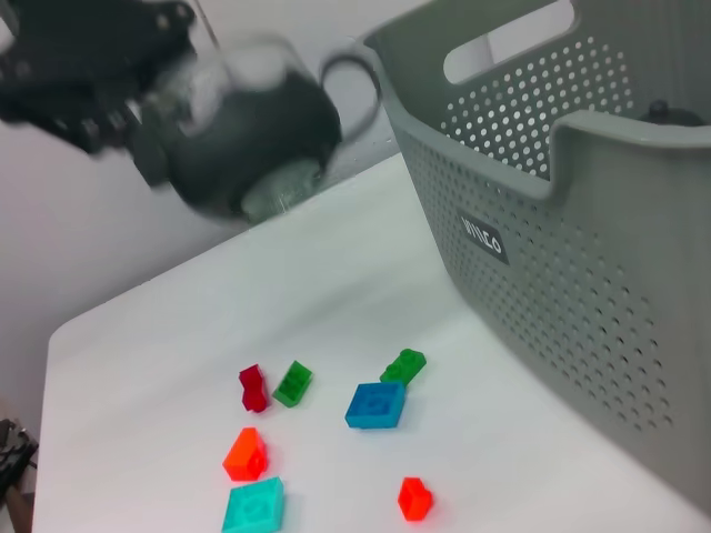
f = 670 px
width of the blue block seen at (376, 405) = 3.4 cm
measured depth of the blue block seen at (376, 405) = 42.4 cm
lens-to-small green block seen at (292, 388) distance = 47.7 cm
